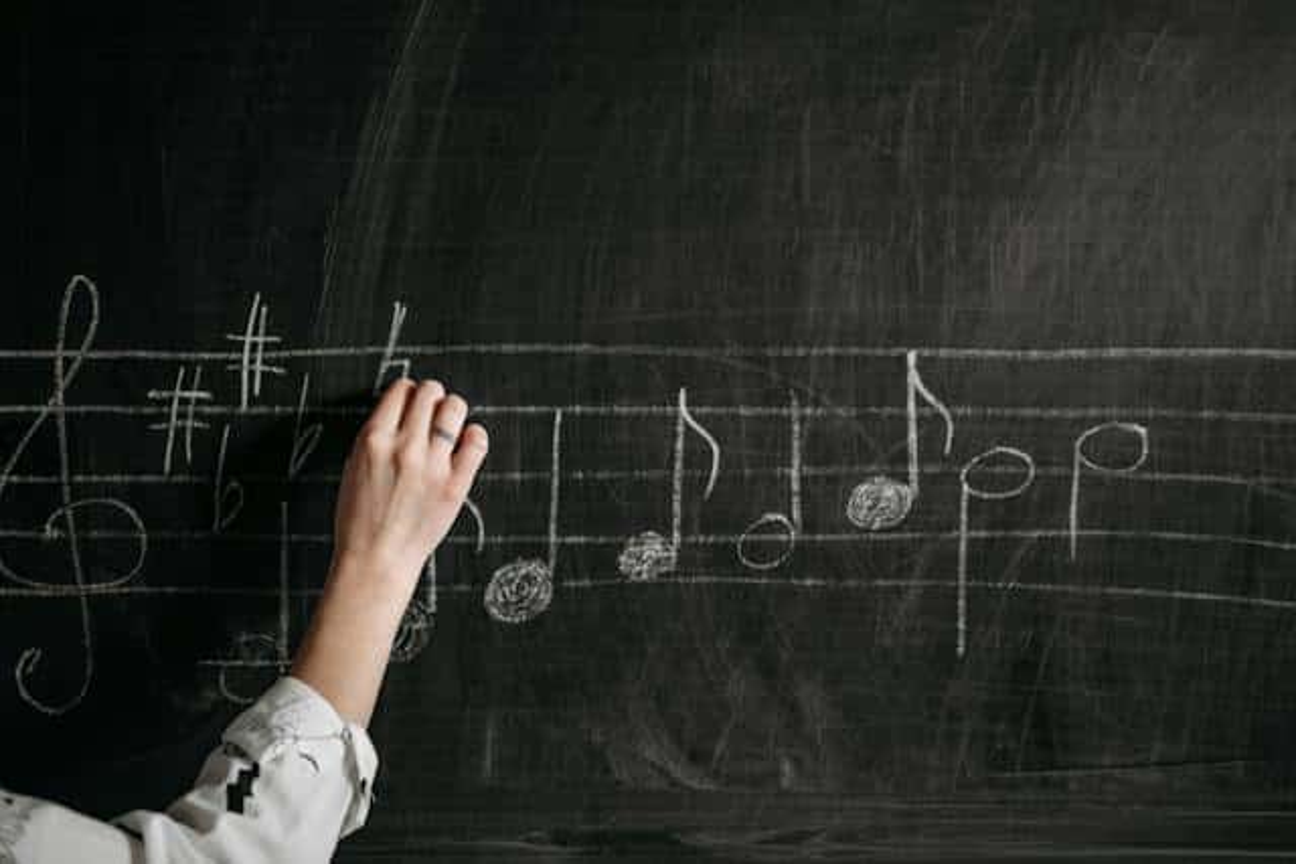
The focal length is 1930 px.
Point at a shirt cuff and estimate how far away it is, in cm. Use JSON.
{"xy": [308, 725], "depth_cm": 116.7}
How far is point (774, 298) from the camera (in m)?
1.29
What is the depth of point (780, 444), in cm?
129.5
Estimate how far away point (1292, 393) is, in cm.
129.5
